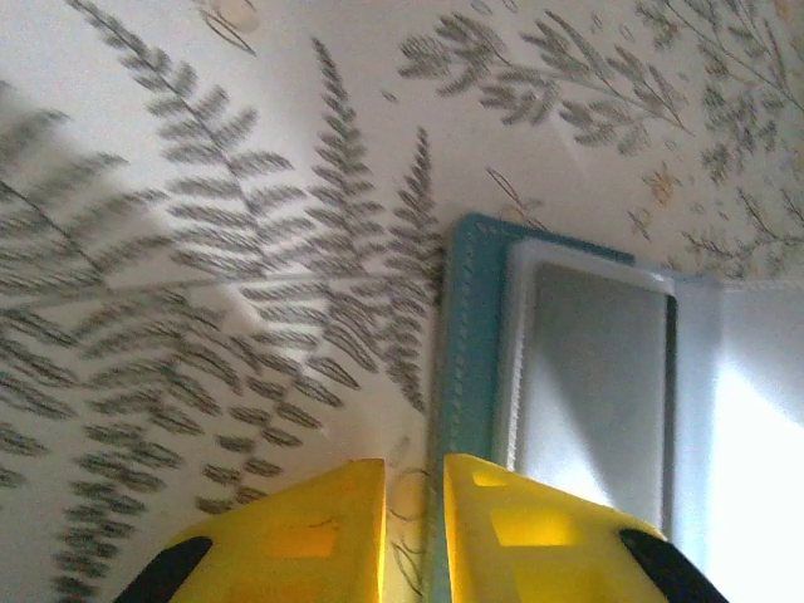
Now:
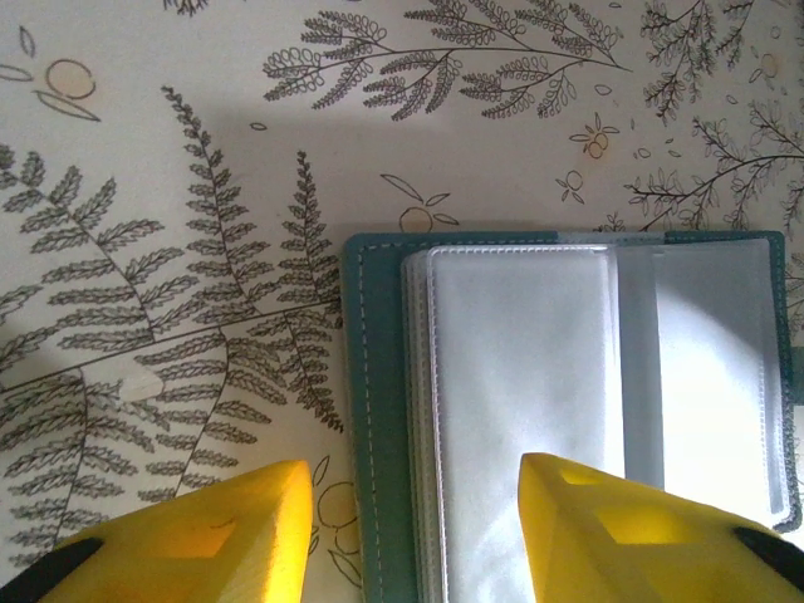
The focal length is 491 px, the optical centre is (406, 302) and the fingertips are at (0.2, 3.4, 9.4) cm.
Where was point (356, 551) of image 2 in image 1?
[420, 551]
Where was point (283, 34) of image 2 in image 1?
[420, 22]
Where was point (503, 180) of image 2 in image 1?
[587, 201]
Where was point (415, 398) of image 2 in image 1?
[504, 388]
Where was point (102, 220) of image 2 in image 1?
[238, 145]
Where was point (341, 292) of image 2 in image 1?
[444, 269]
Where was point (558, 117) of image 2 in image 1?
[635, 158]
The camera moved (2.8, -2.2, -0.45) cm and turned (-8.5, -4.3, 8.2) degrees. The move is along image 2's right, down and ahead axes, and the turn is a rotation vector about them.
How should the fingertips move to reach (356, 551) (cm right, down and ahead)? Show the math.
Match in image 1: (420, 551)
Lens distortion: small
Corrected for the turn = (420, 551) rotated by (8.5, 4.3, -8.2) degrees = (484, 460)
Disparity in x = 484 - 356 = 128 px
Pixels from centre = 484 - 406 = 78 px
Depth = (focal length * move right - pixels from centre * move ahead) / disparity = (491 * 2.8 - 78 * (-0.45)) / 128 = (1374.8 - (-35.1)) / 128 = 1409.9 / 128 = 11.0 cm
Right of the camera = (x - centre x) * depth / focal length = (356 - 406) * 11.0 / 491 = -1.1 cm
Down from the camera = (y - centre y) * depth / focal length = (551 - 302) * 11.0 / 491 = 5.6 cm
Offset = (right, down, depth) - fingertips = (-1.1, 5.6, 11.0) - (0.2, 3.4, 9.4) = (-1.3, 2.2, 1.6) cm
Between the fingers? no
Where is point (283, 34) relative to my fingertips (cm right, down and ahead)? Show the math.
Match in image 1: (420, 22)
Lens distortion: small
Corrected for the turn = (420, 22) rotated by (8.5, 4.3, -8.2) degrees = (410, -87)
Disparity in x = 410 - 283 = 127 px
Pixels from centre = 410 - 406 = 4 px
Depth = (focal length * move right - pixels from centre * move ahead) / disparity = (491 * 2.8 - 4 * (-0.45)) / 127 = (1374.8 - (-1.8)) / 127 = 1376.6 / 127 = 10.8 cm
Right of the camera = (x - centre x) * depth / focal length = (283 - 406) * 10.8 / 491 = -2.7 cm
Down from the camera = (y - centre y) * depth / focal length = (34 - 302) * 10.8 / 491 = -5.9 cm
Offset = (right, down, depth) - fingertips = (-2.7, -5.9, 10.8) - (0.2, 3.4, 9.4) = (-2.9, -9.3, 1.4) cm
Between the fingers? no
